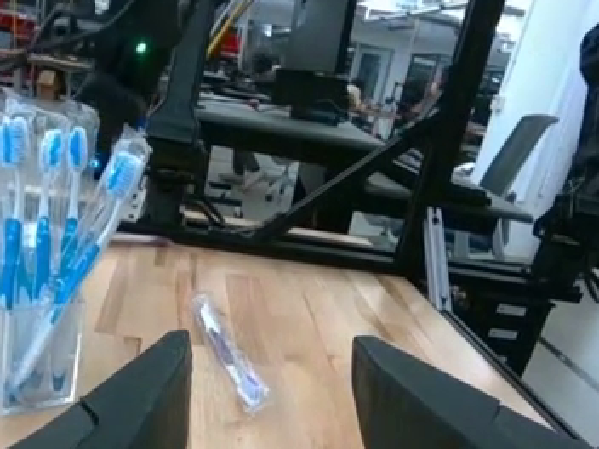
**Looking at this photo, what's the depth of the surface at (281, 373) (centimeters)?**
39.0 centimeters

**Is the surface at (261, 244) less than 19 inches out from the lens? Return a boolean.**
false

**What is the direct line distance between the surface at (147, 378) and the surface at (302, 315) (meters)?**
0.403 meters

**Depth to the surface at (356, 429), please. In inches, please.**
13.9 inches

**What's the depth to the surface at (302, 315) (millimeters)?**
479 millimeters

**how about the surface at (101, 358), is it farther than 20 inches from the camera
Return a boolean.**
false

